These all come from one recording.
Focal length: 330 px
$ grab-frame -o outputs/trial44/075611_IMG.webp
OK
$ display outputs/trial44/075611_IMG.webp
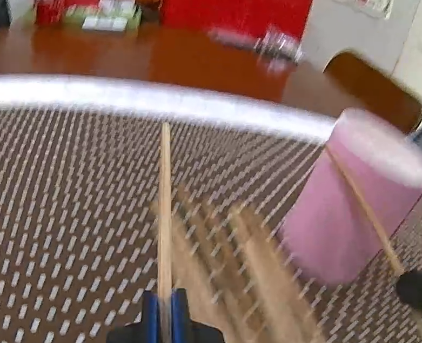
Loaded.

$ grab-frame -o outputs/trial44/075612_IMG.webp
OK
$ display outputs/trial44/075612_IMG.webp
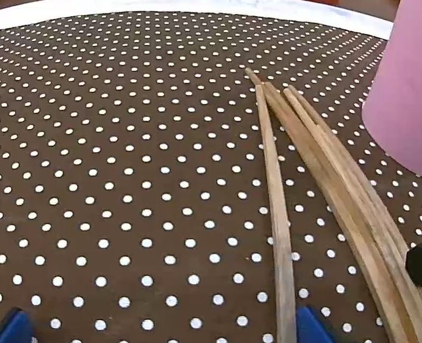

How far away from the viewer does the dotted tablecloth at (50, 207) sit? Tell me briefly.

134 mm.

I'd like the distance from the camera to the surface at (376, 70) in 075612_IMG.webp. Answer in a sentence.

The camera is 272 mm from the surface at (376, 70) in 075612_IMG.webp.

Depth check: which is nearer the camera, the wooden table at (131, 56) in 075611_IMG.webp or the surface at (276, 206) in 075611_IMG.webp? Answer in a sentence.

The surface at (276, 206) in 075611_IMG.webp is nearer.

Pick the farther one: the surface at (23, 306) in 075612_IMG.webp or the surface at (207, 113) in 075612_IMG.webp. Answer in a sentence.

The surface at (207, 113) in 075612_IMG.webp, it's more distant.

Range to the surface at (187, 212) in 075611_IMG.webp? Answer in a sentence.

I'd estimate 266 mm.

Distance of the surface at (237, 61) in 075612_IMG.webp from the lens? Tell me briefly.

Around 240 mm.

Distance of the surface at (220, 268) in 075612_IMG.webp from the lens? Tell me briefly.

Maybe 124 mm.

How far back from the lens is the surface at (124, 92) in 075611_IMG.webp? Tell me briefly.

Around 416 mm.

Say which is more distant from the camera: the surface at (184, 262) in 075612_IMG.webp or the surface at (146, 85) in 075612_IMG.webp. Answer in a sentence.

The surface at (146, 85) in 075612_IMG.webp is farther.

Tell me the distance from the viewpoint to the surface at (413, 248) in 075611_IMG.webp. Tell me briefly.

About 322 mm from the camera.

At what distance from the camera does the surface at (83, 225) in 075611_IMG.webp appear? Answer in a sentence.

The surface at (83, 225) in 075611_IMG.webp sits about 226 mm away.

